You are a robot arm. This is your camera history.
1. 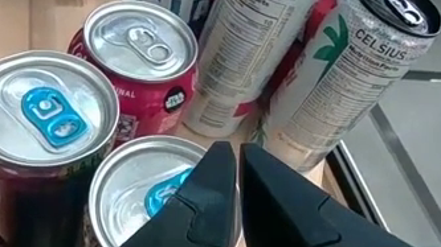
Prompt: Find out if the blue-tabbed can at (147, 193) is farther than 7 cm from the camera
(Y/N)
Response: Y

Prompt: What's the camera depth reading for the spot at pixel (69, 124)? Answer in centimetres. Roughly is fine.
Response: 15 cm

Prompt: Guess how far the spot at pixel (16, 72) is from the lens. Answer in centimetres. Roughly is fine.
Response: 15 cm

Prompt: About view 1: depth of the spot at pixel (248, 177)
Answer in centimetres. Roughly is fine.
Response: 9 cm

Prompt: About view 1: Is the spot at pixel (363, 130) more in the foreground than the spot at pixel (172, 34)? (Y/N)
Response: N

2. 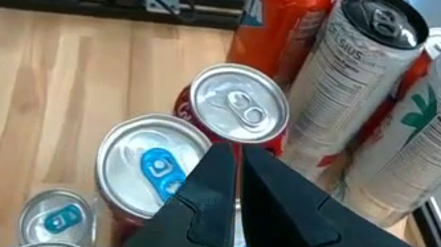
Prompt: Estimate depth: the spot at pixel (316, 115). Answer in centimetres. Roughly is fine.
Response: 29 cm

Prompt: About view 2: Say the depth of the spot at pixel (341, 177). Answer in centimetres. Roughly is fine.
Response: 34 cm

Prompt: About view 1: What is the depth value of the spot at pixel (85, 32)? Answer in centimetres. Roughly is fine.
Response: 19 cm

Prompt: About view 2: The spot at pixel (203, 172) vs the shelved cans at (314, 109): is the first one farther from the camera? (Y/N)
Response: N

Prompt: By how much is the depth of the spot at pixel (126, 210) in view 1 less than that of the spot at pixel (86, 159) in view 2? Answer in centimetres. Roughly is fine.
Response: 35 cm

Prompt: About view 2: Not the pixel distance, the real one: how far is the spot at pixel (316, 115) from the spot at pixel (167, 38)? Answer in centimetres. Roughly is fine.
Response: 39 cm

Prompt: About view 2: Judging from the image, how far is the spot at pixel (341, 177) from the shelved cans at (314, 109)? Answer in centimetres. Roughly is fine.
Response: 8 cm

